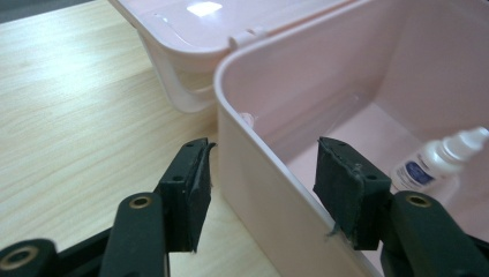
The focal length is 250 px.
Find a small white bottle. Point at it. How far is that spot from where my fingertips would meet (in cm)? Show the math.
Where the fingertips would meet: pixel (265, 155), depth ≈ 11.4 cm
Small white bottle: pixel (435, 163), depth ≈ 19.1 cm
Ahead = object depth − fingertip depth = 19.1 − 11.4 = 7.7 cm
Right of the fingertips ≈ 13.7 cm
Down from the fingertips ≈ 1.2 cm
Distance = √(ahead² + right² + down²) = √(7.7² + 13.7² + 1.2²) = 15.8 cm
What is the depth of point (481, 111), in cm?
21.0
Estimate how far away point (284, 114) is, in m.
0.22
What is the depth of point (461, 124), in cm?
22.6
